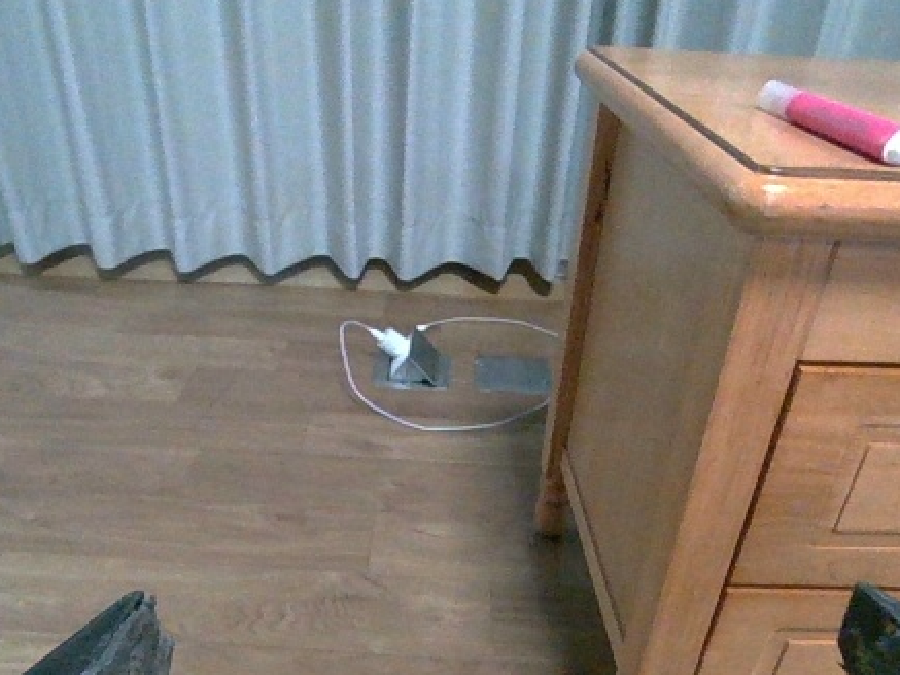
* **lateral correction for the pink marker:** Right
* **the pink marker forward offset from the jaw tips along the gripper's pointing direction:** 12.4 inches
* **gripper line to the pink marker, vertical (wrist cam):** Up 0.3 inches
